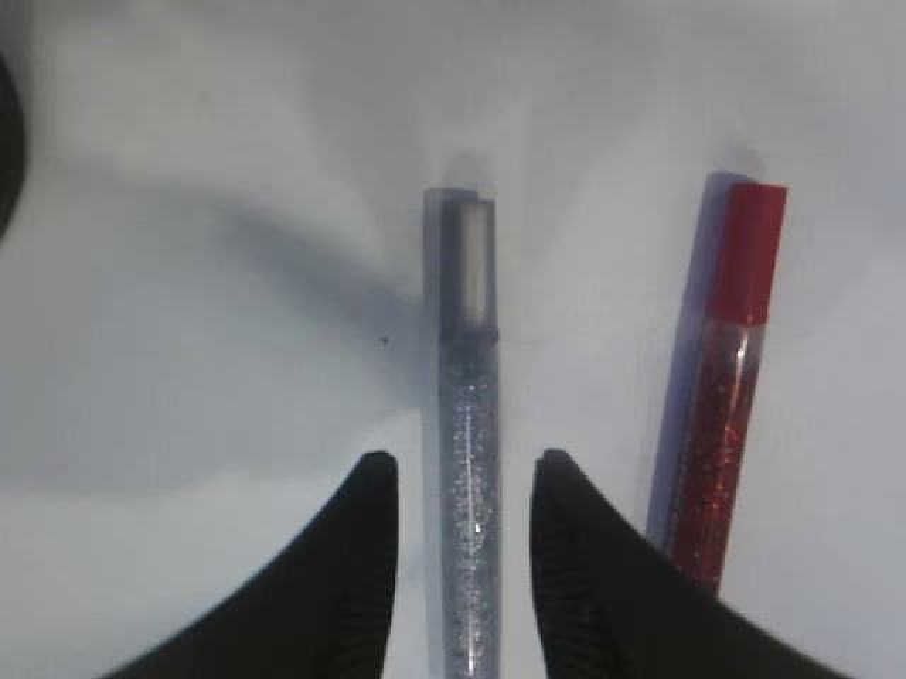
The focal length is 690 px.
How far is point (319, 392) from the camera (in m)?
0.165
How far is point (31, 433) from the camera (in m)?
0.158
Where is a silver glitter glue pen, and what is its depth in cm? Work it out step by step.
Location: (467, 466)
Edges: (441, 440), (497, 439)
Apparent size = √((497 - 441)² + (440 - 439)²) = 56 px
Actual size ≈ 1.4 cm
Depth = focal length × actual size / apparent size = 690 × 1.4 / 56 = 17.2 cm
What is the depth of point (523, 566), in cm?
18.0
